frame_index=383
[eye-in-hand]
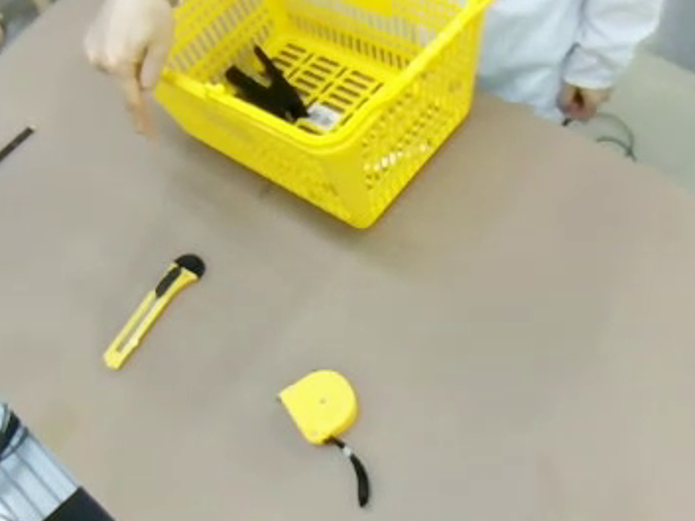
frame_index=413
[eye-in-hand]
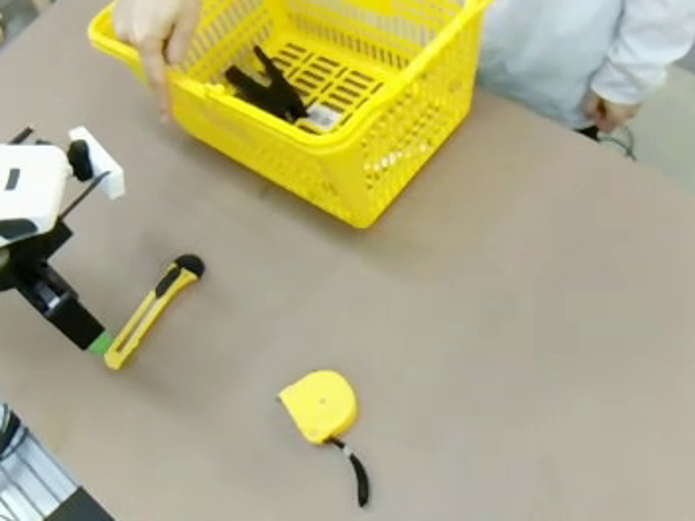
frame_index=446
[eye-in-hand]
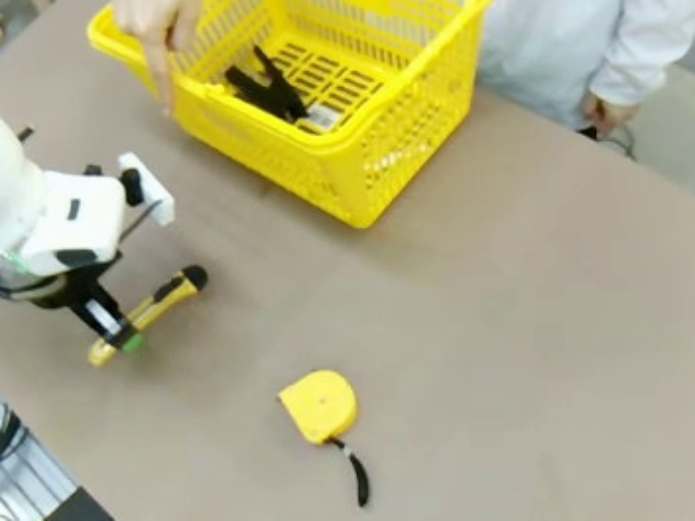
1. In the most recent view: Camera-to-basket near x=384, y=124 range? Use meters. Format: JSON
{"value_m": 0.60}
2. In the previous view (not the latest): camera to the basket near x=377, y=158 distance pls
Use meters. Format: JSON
{"value_m": 0.63}
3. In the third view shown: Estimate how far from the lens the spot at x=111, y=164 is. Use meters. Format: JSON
{"value_m": 0.84}
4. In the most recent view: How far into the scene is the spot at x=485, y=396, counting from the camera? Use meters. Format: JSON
{"value_m": 0.61}
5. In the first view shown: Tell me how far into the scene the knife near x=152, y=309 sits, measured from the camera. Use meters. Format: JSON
{"value_m": 0.71}
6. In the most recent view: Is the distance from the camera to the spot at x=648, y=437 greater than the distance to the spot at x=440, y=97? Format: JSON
{"value": false}
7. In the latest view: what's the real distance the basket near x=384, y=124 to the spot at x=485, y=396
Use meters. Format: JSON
{"value_m": 0.25}
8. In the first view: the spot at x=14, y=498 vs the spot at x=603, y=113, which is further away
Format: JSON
{"value": "spot at x=603, y=113"}
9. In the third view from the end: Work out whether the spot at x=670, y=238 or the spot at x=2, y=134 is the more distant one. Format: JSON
{"value": "spot at x=2, y=134"}
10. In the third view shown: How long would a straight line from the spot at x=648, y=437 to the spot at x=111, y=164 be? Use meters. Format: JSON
{"value_m": 0.67}
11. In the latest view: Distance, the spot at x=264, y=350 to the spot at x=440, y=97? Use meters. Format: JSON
{"value_m": 0.29}
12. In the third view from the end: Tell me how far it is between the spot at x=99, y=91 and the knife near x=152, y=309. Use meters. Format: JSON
{"value_m": 0.38}
